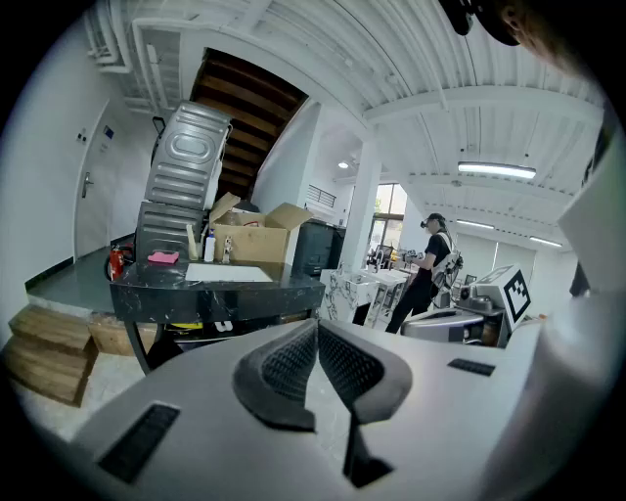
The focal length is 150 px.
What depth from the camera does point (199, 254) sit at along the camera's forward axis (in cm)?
76.8

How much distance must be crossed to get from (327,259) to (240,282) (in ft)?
4.678

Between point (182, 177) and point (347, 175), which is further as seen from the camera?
point (347, 175)

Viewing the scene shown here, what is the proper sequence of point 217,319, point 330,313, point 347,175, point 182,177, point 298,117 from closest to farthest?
point 217,319, point 182,177, point 330,313, point 298,117, point 347,175

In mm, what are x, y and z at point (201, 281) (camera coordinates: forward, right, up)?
(522, -463, -138)

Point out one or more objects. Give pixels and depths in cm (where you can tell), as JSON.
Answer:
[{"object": "person", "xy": [424, 269]}, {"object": "white board", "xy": [229, 273], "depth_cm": 74.5}]

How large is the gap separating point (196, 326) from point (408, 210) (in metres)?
6.908

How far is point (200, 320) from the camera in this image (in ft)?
1.520

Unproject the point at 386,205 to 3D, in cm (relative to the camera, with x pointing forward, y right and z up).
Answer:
(565.9, 311.2, 177.5)

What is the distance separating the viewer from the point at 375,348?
2.48 inches

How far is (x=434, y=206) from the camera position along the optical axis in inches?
147.24

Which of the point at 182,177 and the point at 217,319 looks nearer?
the point at 217,319

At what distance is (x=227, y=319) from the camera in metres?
0.534

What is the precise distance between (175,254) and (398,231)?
21.794ft

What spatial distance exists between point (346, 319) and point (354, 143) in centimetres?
341.6

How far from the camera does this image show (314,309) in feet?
2.839

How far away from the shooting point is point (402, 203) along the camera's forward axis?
214.23 inches

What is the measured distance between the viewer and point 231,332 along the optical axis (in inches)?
33.60
